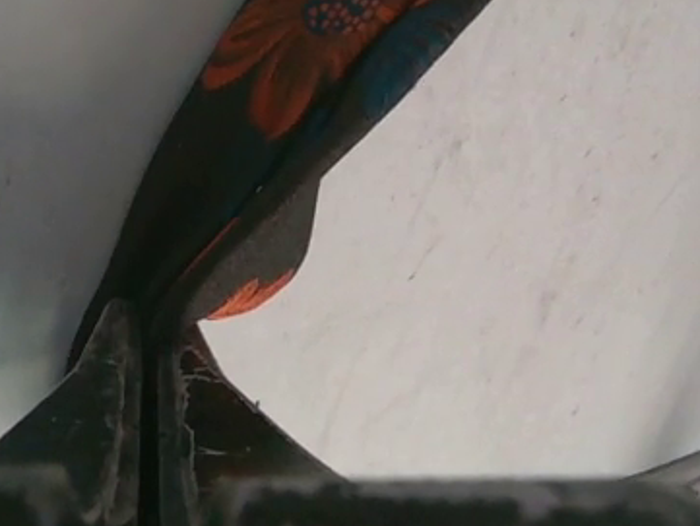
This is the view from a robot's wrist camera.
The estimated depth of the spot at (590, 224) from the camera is 31.2 centimeters.
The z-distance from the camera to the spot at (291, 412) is 21.2 centimeters.
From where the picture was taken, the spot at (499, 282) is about 27.5 centimeters away.
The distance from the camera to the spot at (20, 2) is 10.9 centimeters.
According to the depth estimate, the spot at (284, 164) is 14.1 centimeters from the camera.
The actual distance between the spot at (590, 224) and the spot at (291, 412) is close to 14.7 centimeters.
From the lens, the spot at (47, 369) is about 14.2 centimeters away.
